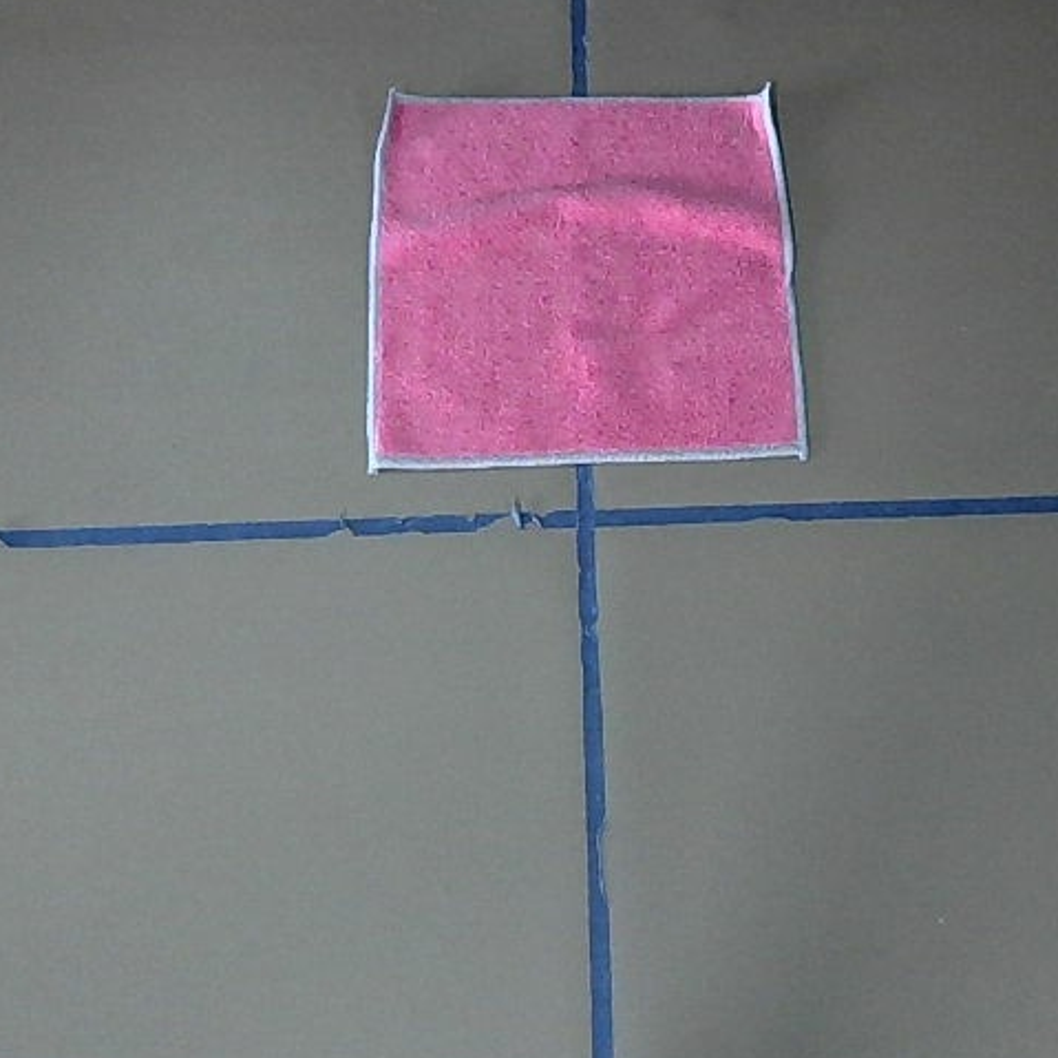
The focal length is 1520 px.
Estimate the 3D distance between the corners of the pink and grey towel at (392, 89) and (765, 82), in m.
0.230
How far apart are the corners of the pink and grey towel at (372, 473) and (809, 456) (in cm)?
24.3
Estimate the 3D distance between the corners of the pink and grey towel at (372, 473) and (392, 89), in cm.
24.7
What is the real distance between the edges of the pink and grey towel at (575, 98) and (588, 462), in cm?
23.3
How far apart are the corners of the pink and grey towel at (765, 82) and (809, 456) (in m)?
0.243
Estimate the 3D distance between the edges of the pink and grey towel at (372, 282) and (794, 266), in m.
0.245
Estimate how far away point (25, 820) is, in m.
0.757
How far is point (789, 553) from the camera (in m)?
0.831
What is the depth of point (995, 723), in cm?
79.9
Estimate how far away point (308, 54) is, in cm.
95.3
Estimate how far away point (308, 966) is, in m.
0.738
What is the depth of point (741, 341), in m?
0.882
